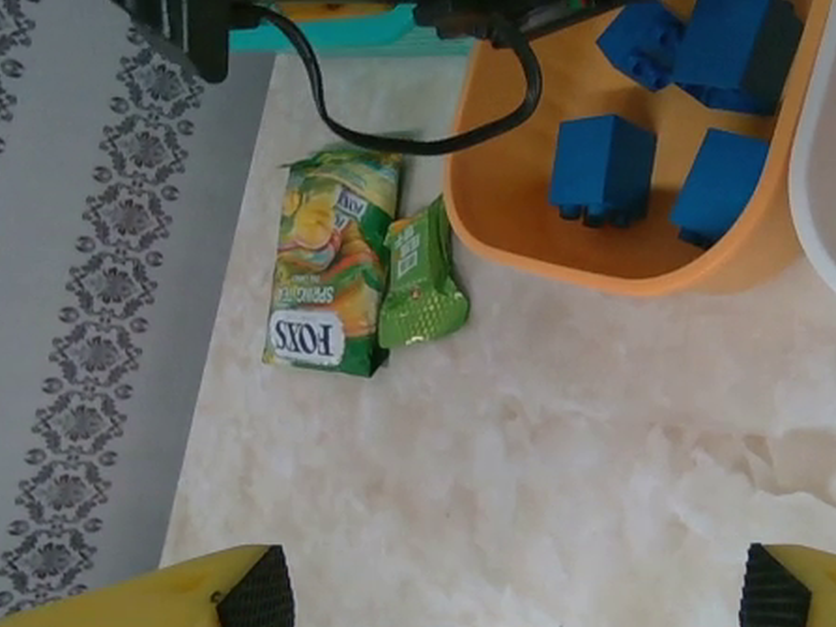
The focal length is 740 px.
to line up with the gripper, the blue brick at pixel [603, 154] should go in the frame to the left.
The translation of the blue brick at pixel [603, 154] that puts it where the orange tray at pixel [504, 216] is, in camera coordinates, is 1.7 inches to the left, 0.9 inches down and 1.0 inches forward.
